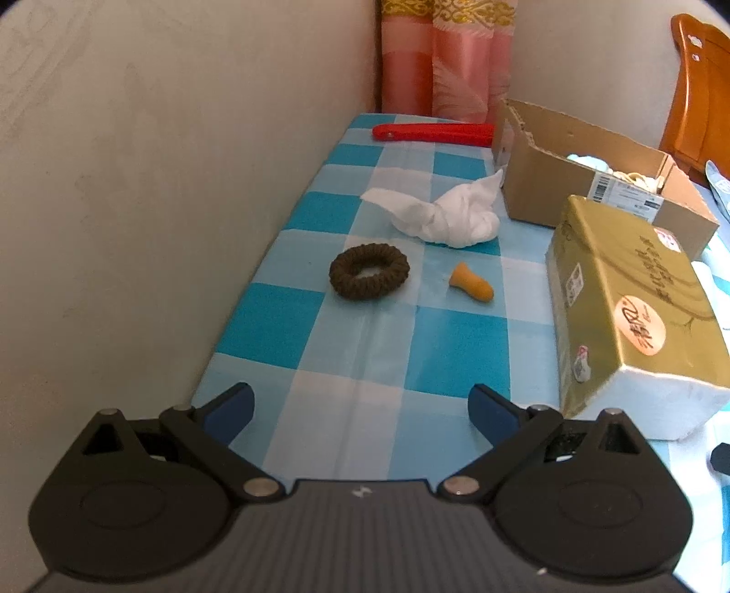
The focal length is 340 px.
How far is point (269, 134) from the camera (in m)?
0.205
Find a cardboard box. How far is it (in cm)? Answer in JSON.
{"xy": [541, 198], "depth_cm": 22.7}
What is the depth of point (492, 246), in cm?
23.1
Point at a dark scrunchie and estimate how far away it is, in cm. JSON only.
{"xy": [351, 262], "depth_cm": 20.4}
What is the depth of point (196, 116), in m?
0.128
